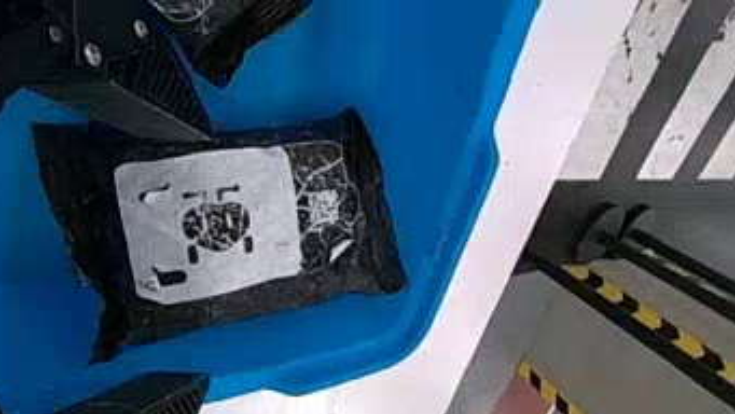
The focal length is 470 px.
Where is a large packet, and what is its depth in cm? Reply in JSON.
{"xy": [229, 229], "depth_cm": 18.1}
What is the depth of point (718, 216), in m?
3.215
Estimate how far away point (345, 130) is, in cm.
21.1
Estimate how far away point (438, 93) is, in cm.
19.5
